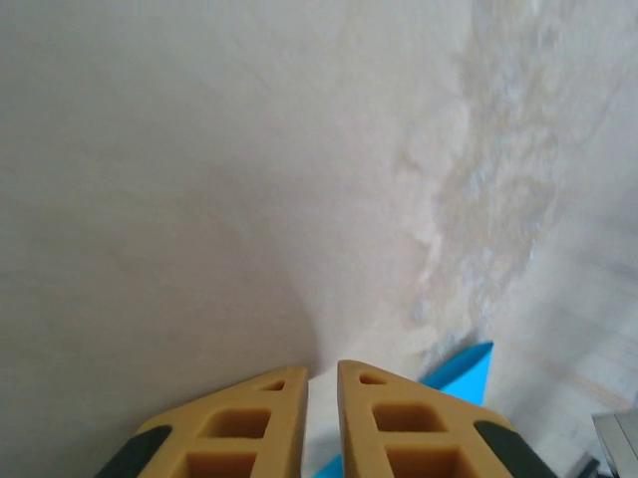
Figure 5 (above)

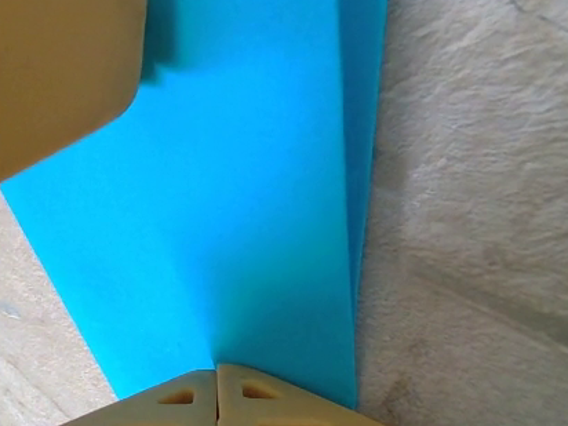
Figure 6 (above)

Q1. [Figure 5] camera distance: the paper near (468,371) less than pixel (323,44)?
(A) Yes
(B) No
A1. B

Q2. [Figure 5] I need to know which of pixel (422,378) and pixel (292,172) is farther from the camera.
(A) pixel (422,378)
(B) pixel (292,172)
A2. A

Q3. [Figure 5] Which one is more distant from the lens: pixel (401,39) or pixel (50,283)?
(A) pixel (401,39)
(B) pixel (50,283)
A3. A

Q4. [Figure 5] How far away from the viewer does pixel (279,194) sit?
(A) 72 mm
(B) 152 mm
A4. A

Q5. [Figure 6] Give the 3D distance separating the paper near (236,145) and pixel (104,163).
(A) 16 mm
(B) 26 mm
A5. B

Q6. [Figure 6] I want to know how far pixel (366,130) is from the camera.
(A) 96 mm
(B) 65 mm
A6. B

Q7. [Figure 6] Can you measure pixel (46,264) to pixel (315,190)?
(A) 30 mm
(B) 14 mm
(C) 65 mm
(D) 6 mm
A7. C

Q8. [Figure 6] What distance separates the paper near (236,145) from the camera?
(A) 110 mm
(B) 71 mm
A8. B

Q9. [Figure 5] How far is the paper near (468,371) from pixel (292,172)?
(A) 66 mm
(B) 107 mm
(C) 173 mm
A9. B

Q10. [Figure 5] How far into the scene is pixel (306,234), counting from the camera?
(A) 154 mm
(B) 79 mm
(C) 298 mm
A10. B

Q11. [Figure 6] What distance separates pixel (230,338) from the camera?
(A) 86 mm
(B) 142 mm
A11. A

